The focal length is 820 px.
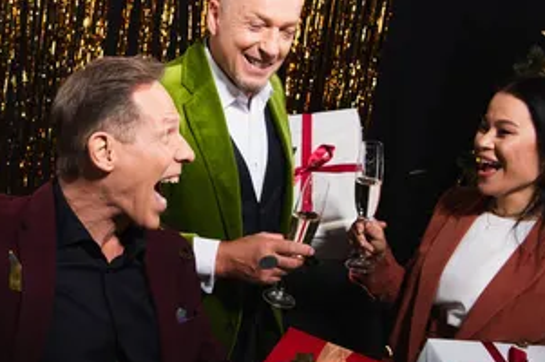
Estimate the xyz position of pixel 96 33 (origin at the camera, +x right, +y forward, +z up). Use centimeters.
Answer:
(-82, 381, 69)

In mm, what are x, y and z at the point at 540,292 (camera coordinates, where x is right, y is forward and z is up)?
(684, 2198, -289)

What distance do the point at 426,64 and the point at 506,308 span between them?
7.33 feet

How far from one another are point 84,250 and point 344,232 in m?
1.30

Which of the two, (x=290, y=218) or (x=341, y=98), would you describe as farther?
(x=341, y=98)

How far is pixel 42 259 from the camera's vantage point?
5.46 feet

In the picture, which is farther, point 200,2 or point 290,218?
point 200,2

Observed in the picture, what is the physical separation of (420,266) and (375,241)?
15 centimetres

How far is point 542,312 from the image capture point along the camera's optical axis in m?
2.21

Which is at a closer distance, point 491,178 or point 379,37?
point 491,178

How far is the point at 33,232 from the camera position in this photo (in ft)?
5.53

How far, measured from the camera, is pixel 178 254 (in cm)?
192

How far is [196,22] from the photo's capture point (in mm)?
3909

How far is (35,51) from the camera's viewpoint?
12.3 ft

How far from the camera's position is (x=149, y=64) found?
1851 mm

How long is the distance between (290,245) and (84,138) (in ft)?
2.83

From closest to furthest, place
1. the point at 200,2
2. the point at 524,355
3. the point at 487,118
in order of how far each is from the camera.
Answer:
the point at 524,355 < the point at 487,118 < the point at 200,2

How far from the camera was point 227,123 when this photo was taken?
2592 millimetres

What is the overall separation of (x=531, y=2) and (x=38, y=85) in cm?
243

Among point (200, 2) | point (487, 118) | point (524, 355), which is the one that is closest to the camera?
point (524, 355)

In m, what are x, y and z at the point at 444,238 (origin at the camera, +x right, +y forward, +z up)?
(0.49, 2.42, -0.17)

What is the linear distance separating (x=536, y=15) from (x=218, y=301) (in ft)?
8.07

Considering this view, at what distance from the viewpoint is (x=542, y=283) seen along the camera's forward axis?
2197 mm
